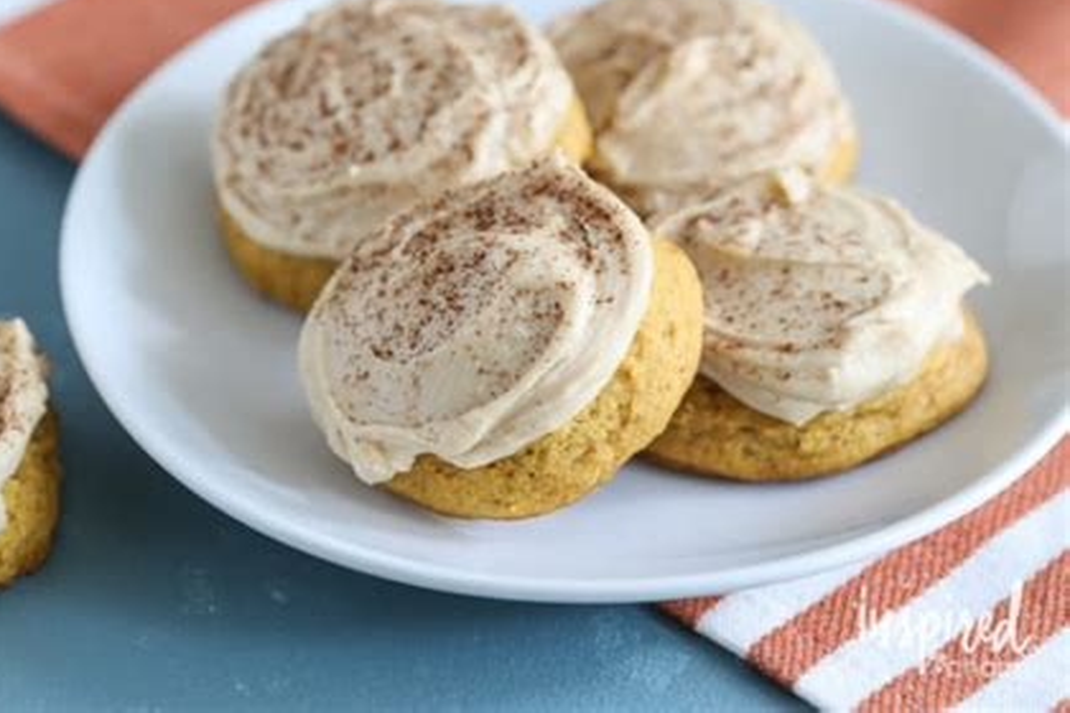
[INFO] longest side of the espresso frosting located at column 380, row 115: 2.4 inches
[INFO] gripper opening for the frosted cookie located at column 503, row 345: 2.5 inches
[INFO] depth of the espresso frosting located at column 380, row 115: 29.4 inches
